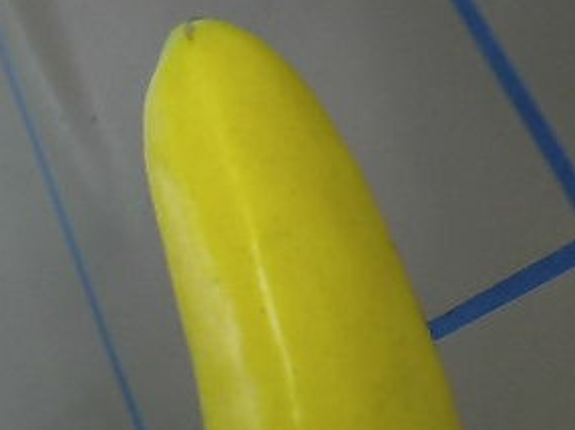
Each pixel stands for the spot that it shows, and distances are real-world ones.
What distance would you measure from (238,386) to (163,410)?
50.9 centimetres

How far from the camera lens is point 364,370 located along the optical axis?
0.511 ft

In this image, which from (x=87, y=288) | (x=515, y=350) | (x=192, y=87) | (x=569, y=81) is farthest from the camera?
(x=87, y=288)

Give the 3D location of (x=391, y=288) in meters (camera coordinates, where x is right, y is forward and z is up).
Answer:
(0.019, 0.168, -0.013)

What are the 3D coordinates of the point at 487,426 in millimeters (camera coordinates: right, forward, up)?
(96, 451, -101)

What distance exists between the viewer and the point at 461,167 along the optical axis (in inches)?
17.44

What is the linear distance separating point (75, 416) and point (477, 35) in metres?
0.48

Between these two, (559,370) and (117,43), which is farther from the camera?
(117,43)

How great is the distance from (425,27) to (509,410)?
18.7cm

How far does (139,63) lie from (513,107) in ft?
0.97

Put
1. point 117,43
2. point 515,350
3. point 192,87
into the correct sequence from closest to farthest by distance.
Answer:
point 192,87, point 515,350, point 117,43

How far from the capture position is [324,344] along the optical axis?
0.16 m

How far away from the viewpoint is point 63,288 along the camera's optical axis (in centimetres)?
73.6

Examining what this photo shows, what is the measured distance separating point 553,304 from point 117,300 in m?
0.36

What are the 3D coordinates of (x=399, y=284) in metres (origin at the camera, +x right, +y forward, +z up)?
(0.020, 0.171, -0.013)

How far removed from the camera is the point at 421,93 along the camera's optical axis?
454 mm

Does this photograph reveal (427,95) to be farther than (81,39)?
No

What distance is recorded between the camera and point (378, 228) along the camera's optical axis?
178mm

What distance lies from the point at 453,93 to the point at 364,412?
30.9 centimetres

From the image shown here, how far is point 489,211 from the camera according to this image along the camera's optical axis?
434mm

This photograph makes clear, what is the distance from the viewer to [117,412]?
0.70m

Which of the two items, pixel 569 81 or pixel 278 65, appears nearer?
pixel 278 65

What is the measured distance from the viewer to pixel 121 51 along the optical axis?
2.095 feet
